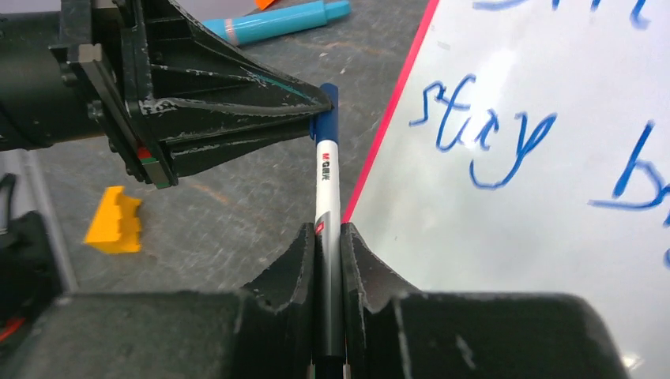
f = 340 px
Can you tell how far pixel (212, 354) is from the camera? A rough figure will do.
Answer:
About 3 cm.
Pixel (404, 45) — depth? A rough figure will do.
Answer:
About 43 cm.
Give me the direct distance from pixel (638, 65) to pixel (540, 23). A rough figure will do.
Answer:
About 5 cm.
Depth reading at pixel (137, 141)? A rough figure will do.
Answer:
About 15 cm.
